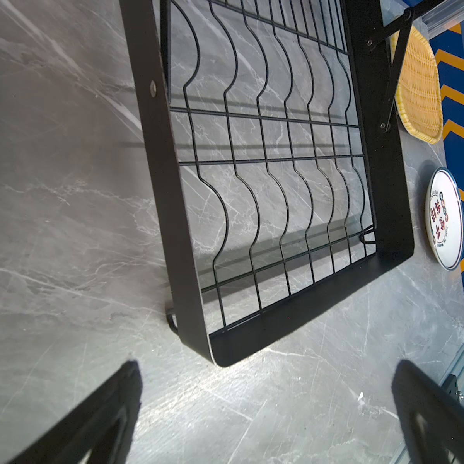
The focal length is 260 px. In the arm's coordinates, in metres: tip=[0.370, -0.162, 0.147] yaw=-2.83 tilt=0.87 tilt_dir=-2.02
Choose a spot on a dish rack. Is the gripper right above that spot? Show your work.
Dish rack: pixel (275, 158)
Spot straight below the gripper: (161, 316)
Error right in the picture ≈ 0.105 m
Error up in the picture ≈ 0.139 m
Picture right, in the arm's axes = (cos(yaw), sin(yaw)) = (cos(-2.83), sin(-2.83)) = (-0.952, -0.307)
Picture up, in the arm's axes = (-sin(yaw), cos(yaw)) = (0.307, -0.952)
Move = error right · picture right + error up · picture up = 0.105 · (-0.952, -0.307) + 0.139 · (0.307, -0.952) = (-0.057, -0.165) m
Target = tip + move = (0.370, -0.162) + (-0.057, -0.165) = (0.313, -0.327) m
Length of the move = √((-0.057)² + (-0.165)²) = 0.175 m
Lined up (within 0.02 m)? 0.175 ≥ 0.02, so no
